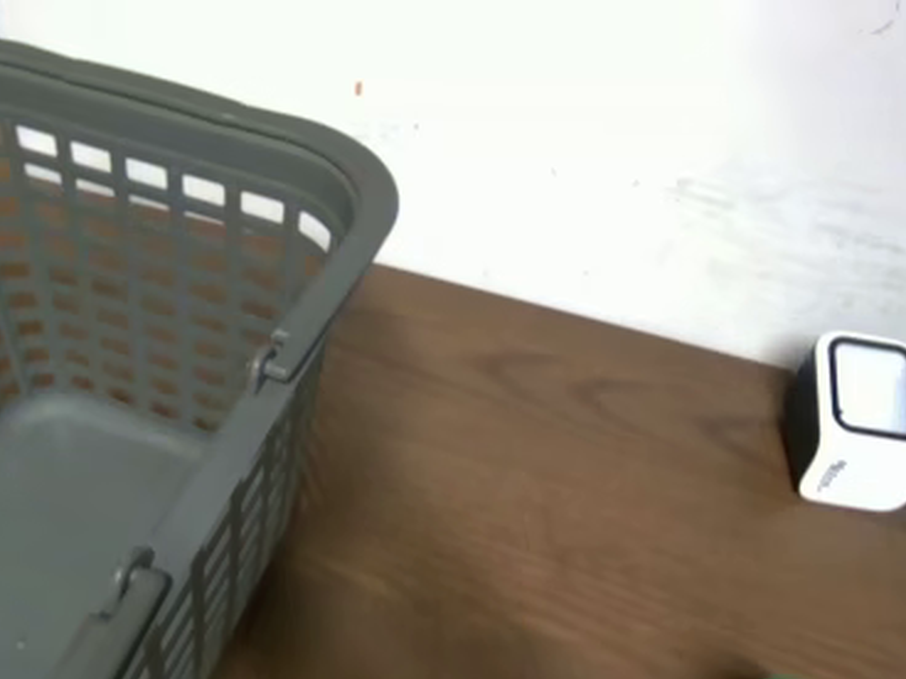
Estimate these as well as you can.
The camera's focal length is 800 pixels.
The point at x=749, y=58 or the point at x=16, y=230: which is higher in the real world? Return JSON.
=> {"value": "point at x=749, y=58"}
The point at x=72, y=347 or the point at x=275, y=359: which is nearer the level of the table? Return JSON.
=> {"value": "point at x=72, y=347"}
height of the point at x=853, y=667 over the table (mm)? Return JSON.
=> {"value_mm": 0}
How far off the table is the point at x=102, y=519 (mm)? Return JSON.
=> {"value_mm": 16}
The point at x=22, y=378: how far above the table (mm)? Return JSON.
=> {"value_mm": 51}
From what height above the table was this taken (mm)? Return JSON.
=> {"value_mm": 496}
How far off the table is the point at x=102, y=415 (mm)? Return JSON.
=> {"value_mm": 26}
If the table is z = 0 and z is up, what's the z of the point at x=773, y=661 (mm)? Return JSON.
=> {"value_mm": 0}
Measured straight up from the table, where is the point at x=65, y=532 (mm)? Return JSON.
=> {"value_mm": 17}
